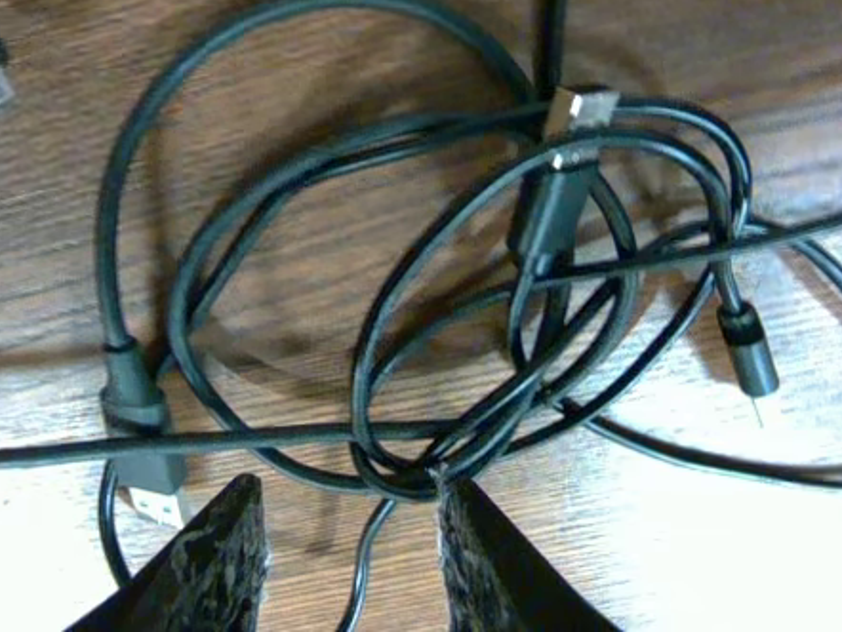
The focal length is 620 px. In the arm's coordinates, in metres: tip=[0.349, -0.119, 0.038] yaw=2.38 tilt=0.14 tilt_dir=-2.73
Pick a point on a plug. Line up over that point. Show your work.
Plug: at (740, 324)
Where the gripper would land: (353, 409)
Offset right in the picture ≈ 0.086 m
Offset up in the picture ≈ 0.013 m
Picture right, in the arm's axes = (cos(yaw), sin(yaw)) = (cos(2.38), sin(2.38)) = (-0.724, 0.690)
Picture up, in the arm's axes = (-sin(yaw), cos(yaw)) = (-0.690, -0.724)
Move = offset right × picture right + offset up × picture up = 0.086 × (-0.724, 0.690) + 0.013 × (-0.690, -0.724) = (-0.071, 0.050) m
Goal = tip + move = (0.349, -0.119) + (-0.071, 0.050) = (0.278, -0.069) m
Length of the move = √((-0.071)² + 0.050²) = 0.087 m
Lined up to begin with (within 0.02 m)? 0.087 ≥ 0.02, so no
